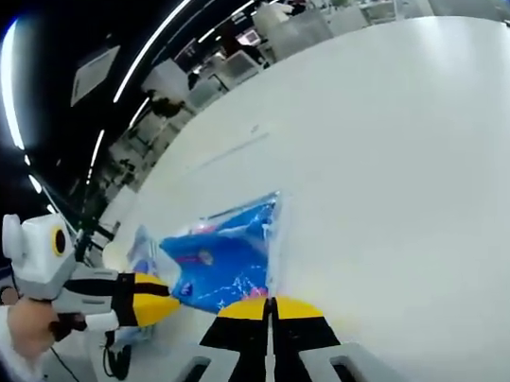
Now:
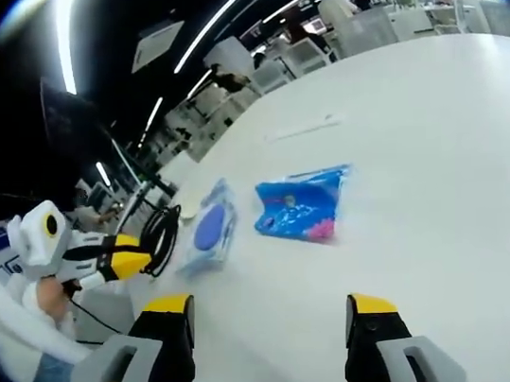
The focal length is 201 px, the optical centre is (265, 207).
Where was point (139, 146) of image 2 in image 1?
[87, 182]
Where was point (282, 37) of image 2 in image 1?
[218, 54]
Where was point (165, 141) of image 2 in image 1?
[111, 175]
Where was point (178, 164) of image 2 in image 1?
[120, 201]
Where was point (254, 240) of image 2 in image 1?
[176, 312]
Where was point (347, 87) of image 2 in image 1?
[278, 90]
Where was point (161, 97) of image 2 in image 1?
[102, 129]
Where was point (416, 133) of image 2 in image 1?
[376, 130]
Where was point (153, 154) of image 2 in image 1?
[101, 190]
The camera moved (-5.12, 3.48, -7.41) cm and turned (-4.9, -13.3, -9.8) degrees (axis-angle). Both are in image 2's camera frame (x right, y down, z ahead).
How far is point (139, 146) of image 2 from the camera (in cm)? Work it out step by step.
In image 1: (87, 182)
Lens distortion: too large to triangulate
Depth ≈ 419.6 cm
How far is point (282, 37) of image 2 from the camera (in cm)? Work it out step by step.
In image 1: (218, 54)
Lens distortion: too large to triangulate
Depth ≈ 247.7 cm
